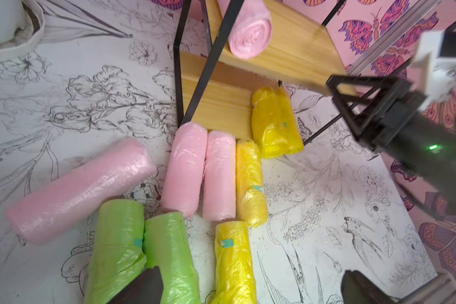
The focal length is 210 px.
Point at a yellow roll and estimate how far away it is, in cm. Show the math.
Position in the image: (252, 202)
Edges: (246, 140), (254, 226)
Size in the image = sqrt((254 - 246)^2 + (226 - 140)^2) = 86 px
True size ≈ 14.3 cm
Distance from the camera = focal length * true size / size in the image = 210 * 14.3 / 86 = 34.9 cm
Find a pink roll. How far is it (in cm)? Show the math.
Position in the image: (46, 212)
Edges: (69, 171), (92, 212)
Size in the image = sqrt((92 - 69)^2 + (212 - 171)^2) = 47 px
True size ≈ 5.1 cm
Distance from the camera = focal length * true size / size in the image = 210 * 5.1 / 47 = 22.8 cm
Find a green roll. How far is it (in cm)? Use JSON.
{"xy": [117, 260], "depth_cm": 21.4}
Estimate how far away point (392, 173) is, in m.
0.740
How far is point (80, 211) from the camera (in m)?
0.229
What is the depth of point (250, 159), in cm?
36.5
